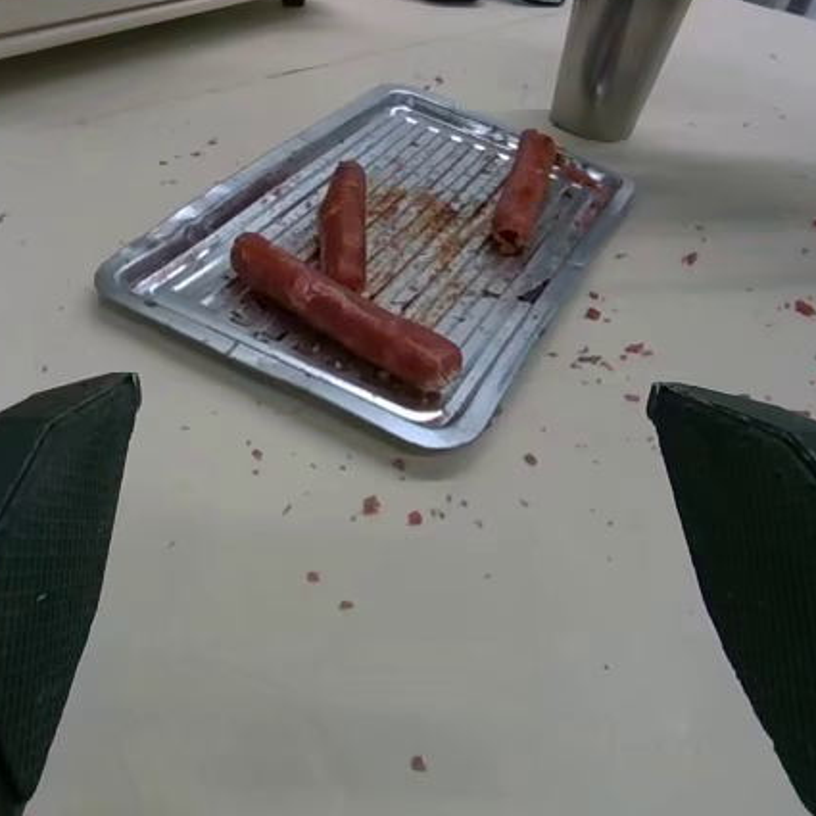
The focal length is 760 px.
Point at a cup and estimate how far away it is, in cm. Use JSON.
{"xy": [617, 50], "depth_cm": 39.5}
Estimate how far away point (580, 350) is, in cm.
27.1
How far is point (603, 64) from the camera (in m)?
0.40
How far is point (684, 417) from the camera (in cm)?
9.4
